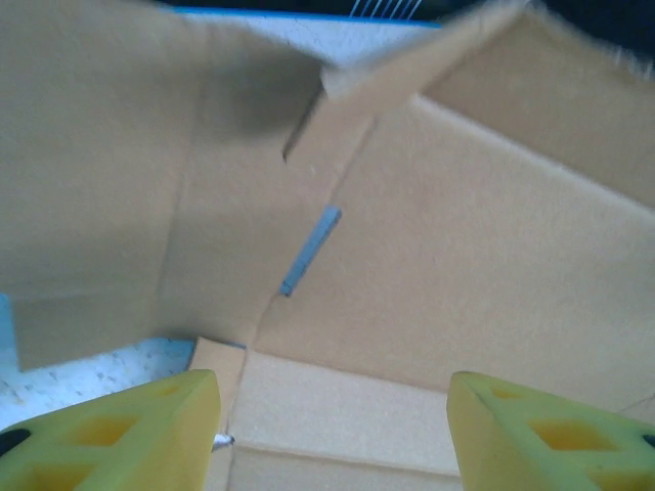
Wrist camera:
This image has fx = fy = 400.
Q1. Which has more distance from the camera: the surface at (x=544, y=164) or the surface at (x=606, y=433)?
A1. The surface at (x=544, y=164).

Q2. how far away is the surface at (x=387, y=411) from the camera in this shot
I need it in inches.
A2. Approx. 10.2 inches.

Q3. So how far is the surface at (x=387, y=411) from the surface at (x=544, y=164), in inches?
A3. Approx. 7.2 inches.

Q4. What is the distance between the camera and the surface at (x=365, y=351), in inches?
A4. Approx. 9.3 inches.

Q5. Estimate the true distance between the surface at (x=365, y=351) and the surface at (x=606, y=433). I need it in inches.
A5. Approx. 7.0 inches.

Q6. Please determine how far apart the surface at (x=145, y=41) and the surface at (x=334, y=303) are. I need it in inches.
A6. Approx. 5.4 inches.

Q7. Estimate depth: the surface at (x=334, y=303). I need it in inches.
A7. Approx. 7.9 inches.

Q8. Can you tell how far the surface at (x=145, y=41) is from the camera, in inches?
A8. Approx. 4.1 inches.

